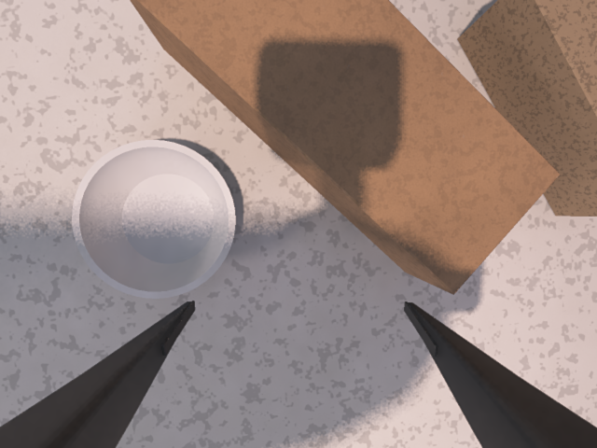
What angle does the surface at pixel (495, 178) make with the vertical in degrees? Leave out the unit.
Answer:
90
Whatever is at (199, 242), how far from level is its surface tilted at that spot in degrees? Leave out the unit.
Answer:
0
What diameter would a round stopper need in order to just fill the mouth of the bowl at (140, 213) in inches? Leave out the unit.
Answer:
2.9
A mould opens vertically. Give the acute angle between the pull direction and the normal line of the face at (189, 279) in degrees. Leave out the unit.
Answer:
68
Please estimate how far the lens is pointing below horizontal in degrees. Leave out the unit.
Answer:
85
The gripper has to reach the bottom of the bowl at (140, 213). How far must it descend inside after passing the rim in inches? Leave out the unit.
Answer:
0.8
